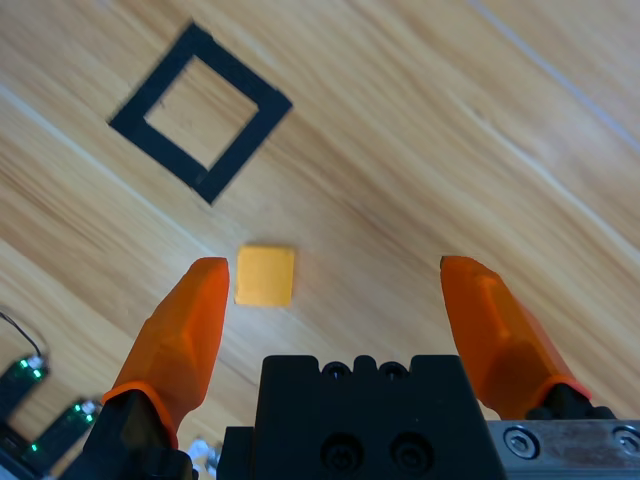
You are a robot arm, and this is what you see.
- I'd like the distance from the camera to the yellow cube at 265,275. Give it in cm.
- 26.8 centimetres
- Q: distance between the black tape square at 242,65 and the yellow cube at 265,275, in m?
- 0.166 metres
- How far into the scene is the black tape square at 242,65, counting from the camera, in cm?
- 30.3 centimetres
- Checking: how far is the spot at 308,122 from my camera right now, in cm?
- 30.6 centimetres
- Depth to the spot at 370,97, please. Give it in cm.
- 30.8 centimetres
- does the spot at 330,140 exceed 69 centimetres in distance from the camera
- no
